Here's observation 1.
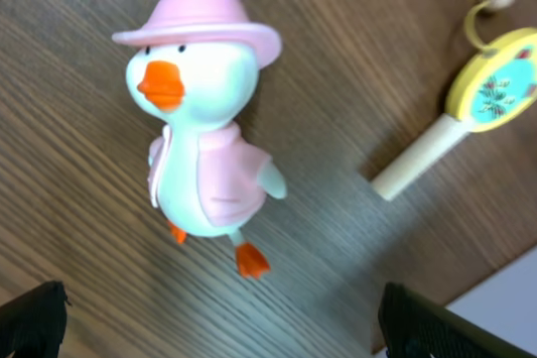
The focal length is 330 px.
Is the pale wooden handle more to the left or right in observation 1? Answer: right
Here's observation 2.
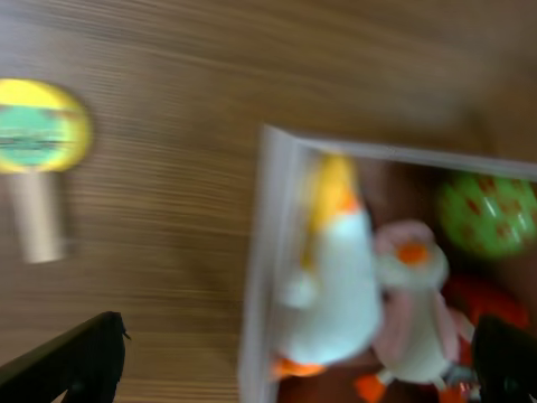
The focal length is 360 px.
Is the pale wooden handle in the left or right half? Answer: left
